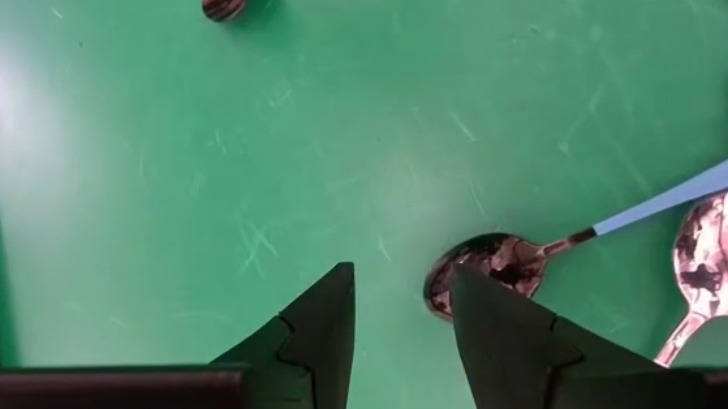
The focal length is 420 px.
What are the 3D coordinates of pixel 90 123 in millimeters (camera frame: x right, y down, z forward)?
(-175, -52, 268)

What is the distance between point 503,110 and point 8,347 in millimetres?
350

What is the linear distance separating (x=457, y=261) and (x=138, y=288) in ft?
0.614

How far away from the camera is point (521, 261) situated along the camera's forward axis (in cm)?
16.1

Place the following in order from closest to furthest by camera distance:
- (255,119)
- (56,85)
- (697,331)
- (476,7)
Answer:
1. (697,331)
2. (476,7)
3. (255,119)
4. (56,85)

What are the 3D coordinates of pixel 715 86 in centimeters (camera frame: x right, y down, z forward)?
(12.8, -4.3, 15.2)

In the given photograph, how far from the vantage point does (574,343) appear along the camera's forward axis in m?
0.064

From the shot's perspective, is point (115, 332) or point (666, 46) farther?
point (115, 332)

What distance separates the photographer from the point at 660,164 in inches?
6.18

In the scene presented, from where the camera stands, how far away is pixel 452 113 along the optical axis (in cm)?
18.6

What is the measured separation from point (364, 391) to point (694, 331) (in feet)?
0.435

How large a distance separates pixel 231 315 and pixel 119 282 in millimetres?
84

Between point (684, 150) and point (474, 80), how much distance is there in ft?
0.273

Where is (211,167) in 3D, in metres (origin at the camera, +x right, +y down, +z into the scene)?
(-0.084, -0.020, 0.231)

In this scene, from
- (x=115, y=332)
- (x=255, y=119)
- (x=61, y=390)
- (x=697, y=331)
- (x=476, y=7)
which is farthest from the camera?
(x=115, y=332)

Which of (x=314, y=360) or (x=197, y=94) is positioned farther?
(x=197, y=94)

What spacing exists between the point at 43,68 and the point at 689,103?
37.0 cm

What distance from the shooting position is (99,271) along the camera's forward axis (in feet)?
0.844

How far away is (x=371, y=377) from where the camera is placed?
0.628 feet

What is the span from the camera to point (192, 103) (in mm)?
239

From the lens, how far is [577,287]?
164 mm

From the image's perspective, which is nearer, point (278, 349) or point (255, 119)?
point (278, 349)

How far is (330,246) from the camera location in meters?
0.203
